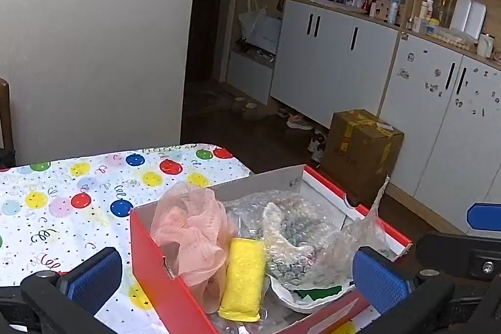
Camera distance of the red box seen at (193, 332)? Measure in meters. Approx. 0.321 m
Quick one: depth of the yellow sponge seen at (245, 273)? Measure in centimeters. Approx. 36.8 cm
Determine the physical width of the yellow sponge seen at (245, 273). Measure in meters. Approx. 0.038 m
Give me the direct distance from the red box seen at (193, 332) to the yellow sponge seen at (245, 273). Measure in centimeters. Approx. 8.3 cm
